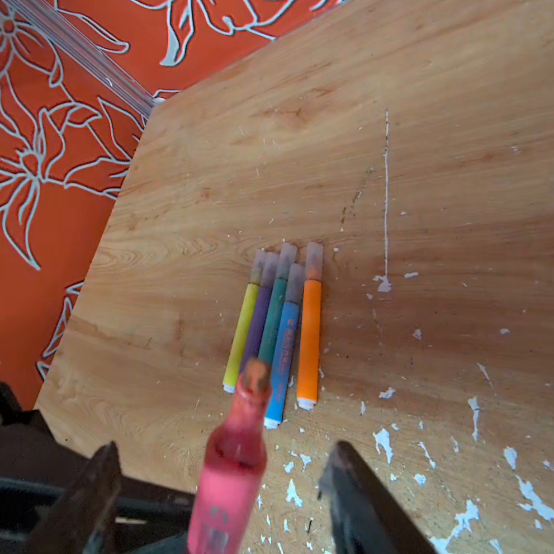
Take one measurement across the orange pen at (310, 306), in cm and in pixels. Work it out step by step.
Physical span: about 13.5 cm
Endpoints: (307, 409), (313, 243)
Apparent span = sqrt((313 - 307)^2 + (409 - 243)^2) = 166 px
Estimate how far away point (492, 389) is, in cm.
22.4
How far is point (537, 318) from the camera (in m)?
0.223
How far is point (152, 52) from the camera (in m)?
0.720
